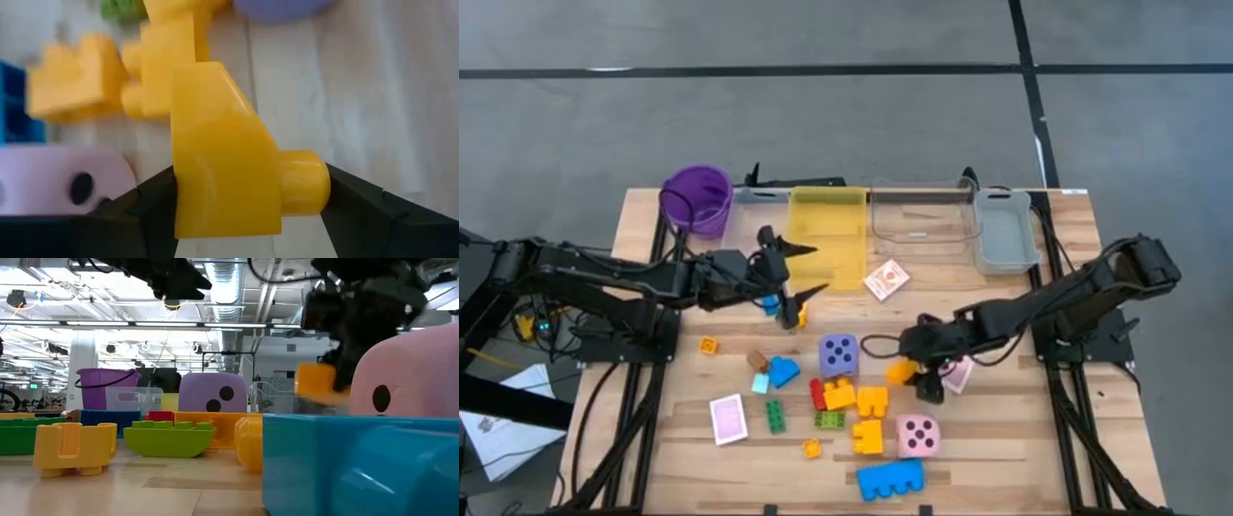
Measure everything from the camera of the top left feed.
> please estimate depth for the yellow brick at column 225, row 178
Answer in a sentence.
That's 81 millimeters.
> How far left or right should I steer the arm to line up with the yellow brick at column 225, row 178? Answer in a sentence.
That's 12 millimeters left.
